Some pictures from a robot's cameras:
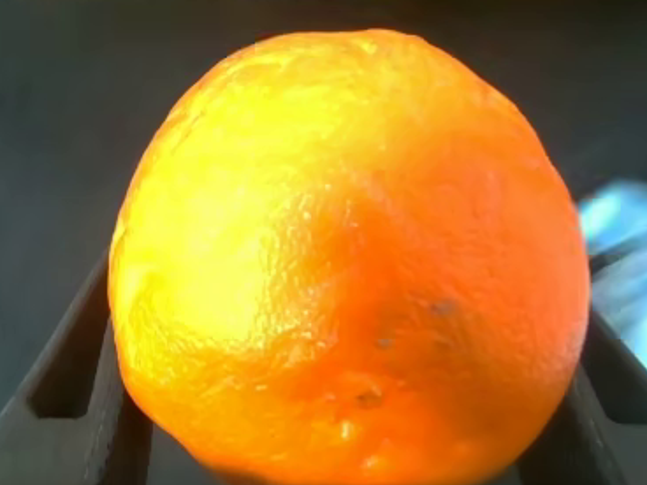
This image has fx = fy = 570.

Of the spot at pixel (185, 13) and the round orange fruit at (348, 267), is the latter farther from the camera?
no
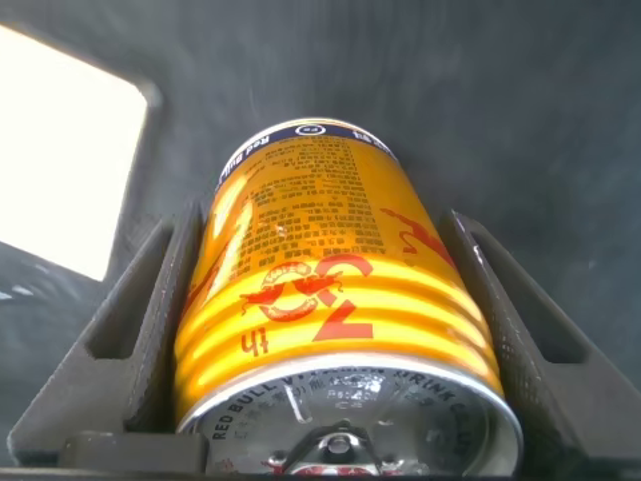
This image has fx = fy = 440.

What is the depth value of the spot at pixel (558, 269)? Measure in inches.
around 8.4 in
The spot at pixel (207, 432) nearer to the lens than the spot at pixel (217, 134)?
yes
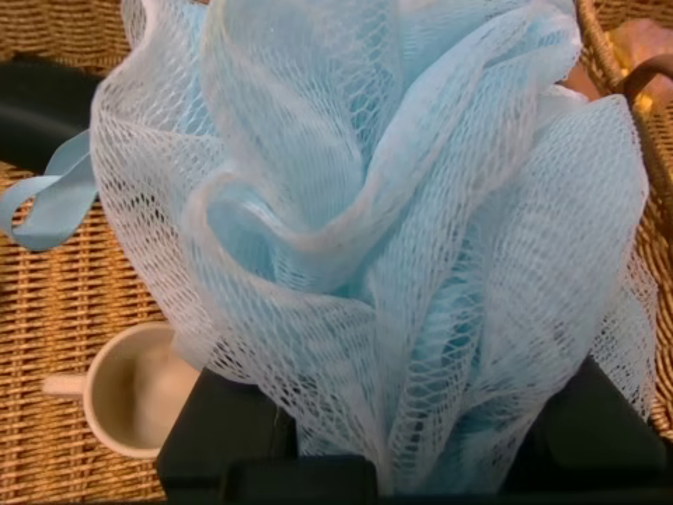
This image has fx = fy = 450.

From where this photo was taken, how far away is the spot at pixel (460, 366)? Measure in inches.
around 2.8 in
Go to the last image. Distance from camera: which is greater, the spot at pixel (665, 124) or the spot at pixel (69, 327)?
the spot at pixel (665, 124)
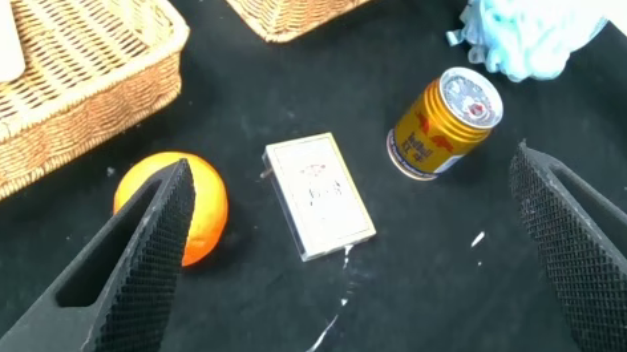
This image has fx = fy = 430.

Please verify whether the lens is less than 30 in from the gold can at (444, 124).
yes
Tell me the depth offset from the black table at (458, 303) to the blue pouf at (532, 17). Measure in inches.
around 3.4 in
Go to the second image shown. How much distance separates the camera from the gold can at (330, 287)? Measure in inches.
around 3.3 in
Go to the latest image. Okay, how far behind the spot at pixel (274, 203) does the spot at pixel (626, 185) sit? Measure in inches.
around 5.7 in
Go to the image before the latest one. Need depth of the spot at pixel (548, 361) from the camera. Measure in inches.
around 2.8 in
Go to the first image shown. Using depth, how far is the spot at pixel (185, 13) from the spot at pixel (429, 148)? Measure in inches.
around 5.7 in
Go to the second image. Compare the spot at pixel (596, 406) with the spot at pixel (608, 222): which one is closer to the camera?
the spot at pixel (596, 406)
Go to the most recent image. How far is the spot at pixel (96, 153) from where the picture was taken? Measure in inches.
around 12.7 in
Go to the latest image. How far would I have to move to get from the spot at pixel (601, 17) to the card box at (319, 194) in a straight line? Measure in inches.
around 14.1 in
